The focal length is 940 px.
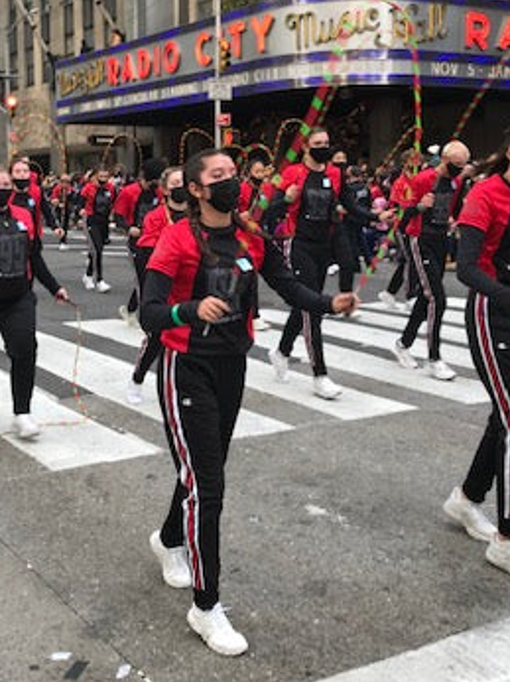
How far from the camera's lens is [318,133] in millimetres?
8384

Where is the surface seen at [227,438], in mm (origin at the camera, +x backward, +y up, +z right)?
(-4003, -405, -119)

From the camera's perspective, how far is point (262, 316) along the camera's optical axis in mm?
11869

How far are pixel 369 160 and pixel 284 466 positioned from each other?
946 inches

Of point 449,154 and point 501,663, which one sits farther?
point 449,154

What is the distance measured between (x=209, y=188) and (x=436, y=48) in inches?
935

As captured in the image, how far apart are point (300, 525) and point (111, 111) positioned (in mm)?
31574

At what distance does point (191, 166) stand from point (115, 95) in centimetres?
3201

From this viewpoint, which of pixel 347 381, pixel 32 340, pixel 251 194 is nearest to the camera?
pixel 32 340

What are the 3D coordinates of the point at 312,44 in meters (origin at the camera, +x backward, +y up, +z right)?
(-25.57, 8.25, 1.61)

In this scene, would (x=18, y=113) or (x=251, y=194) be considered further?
(x=18, y=113)

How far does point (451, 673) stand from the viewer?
3553 millimetres

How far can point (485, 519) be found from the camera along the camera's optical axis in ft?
15.9

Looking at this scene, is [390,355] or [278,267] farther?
[390,355]

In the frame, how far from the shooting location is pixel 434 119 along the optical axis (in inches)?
1205

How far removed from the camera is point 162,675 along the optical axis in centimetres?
349

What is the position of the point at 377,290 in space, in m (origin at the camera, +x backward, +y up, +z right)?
(-14.99, 0.81, 1.92)

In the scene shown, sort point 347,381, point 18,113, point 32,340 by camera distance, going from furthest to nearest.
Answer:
point 18,113
point 347,381
point 32,340

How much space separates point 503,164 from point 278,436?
282cm

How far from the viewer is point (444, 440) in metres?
6.52

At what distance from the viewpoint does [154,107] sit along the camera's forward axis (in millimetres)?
31687

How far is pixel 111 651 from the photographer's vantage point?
3649mm

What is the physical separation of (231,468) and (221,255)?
7.60 feet
